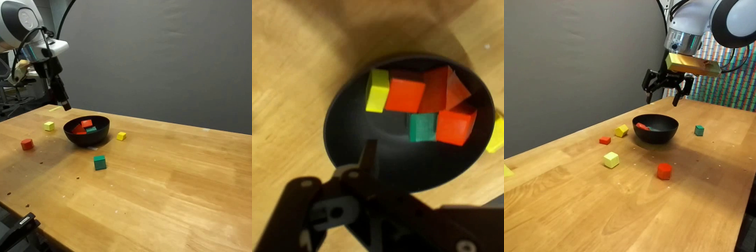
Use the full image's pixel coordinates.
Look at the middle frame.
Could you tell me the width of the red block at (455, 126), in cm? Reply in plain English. In reality, the red block at (455, 126) is 3.8 cm wide.
